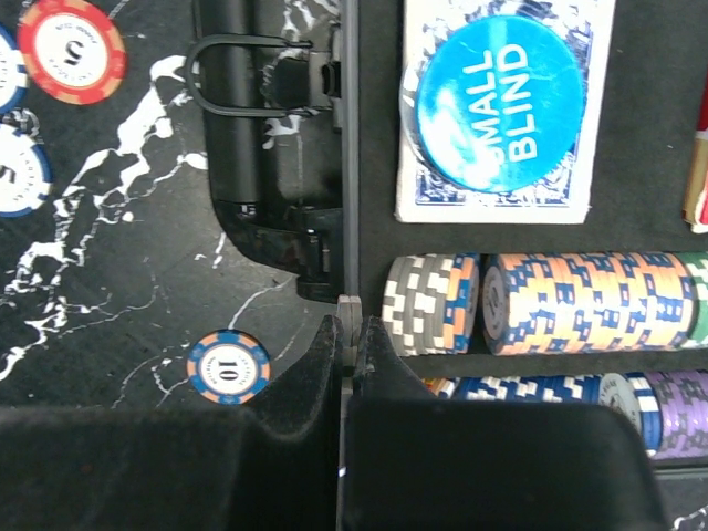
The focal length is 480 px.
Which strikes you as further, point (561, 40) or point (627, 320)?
point (627, 320)

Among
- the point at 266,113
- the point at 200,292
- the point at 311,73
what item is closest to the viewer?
the point at 311,73

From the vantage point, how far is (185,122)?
0.21 m

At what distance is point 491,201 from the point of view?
161 millimetres

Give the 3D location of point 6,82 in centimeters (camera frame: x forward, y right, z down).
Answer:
(20.0, -14.0, -7.4)

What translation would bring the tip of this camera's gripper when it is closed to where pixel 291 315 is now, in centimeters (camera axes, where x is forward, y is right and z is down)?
(8.6, -3.1, 0.5)

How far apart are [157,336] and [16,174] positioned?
9.2 centimetres

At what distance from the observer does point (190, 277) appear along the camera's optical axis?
0.750 ft

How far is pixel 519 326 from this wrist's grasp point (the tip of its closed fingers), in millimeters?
59

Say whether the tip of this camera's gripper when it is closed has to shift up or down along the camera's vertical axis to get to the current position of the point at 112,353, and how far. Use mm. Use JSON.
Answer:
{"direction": "down", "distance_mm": 24}

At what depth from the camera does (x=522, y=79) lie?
0.14 m

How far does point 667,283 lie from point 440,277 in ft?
0.27

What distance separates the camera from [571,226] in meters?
0.17

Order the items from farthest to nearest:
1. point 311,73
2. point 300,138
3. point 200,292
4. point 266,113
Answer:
point 200,292
point 300,138
point 266,113
point 311,73

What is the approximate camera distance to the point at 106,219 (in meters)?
0.22

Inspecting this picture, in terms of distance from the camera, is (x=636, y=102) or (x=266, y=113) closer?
(x=636, y=102)

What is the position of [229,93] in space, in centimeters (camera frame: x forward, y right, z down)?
(18.3, -4.6, -6.4)

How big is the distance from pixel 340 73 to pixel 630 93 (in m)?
0.10

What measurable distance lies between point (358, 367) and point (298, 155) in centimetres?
13.6

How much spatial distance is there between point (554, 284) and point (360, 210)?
73 millimetres

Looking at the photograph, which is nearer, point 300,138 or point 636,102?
point 636,102

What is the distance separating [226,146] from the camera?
0.19 m

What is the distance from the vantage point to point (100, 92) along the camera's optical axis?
20.1 centimetres

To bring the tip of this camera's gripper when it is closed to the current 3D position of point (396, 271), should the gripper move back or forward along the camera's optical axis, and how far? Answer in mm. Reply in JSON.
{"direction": "forward", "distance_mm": 20}

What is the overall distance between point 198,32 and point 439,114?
0.11m

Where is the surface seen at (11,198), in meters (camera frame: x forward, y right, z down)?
(0.213, -0.147, -0.029)

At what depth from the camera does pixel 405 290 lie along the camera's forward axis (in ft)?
0.54
